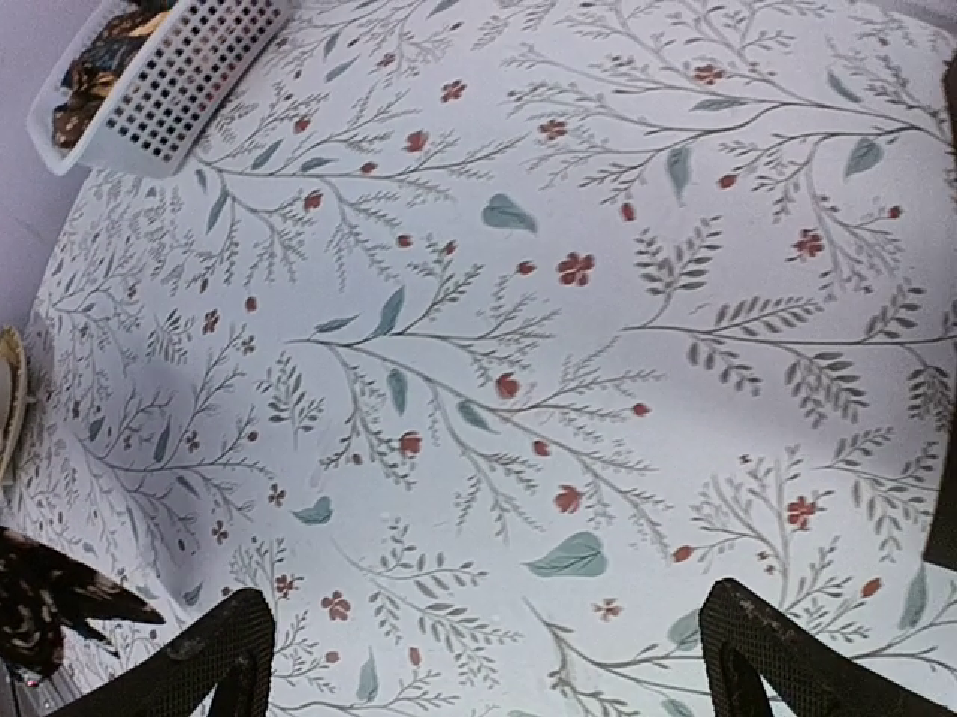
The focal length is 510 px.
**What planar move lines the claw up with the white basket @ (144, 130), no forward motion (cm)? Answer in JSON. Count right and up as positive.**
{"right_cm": -25.9, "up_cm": 11.3}

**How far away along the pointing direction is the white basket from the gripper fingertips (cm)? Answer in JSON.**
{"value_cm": 29.0}

